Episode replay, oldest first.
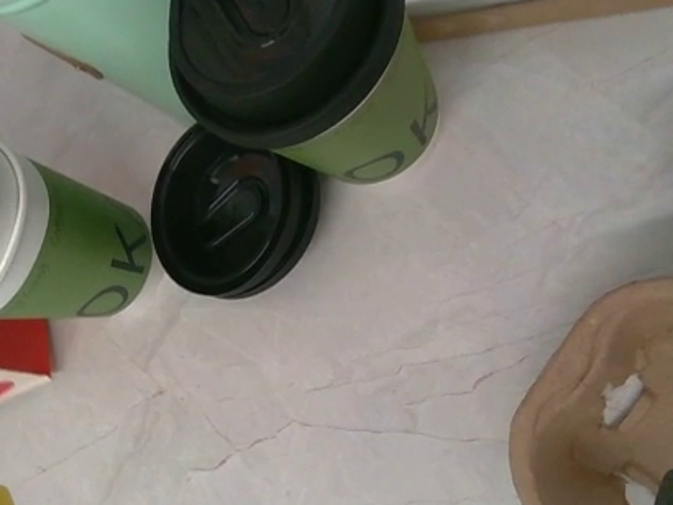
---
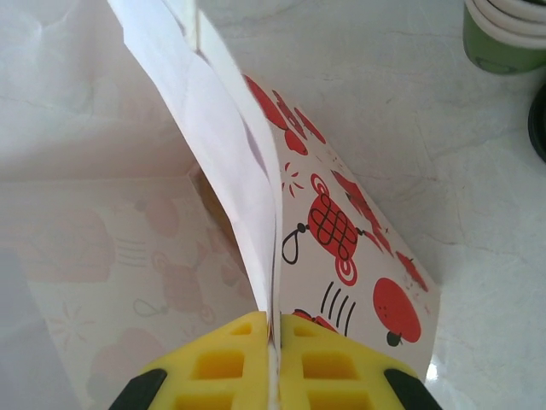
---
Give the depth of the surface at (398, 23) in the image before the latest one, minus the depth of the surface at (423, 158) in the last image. -67 mm
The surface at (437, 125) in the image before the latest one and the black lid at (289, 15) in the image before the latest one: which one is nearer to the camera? The black lid at (289, 15) in the image before the latest one
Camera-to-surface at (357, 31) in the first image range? 204 mm
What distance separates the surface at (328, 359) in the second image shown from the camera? 70 mm
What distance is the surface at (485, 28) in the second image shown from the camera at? 167 mm
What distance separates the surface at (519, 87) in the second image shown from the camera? 246 mm
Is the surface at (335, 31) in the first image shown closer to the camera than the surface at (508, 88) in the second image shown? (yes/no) Yes
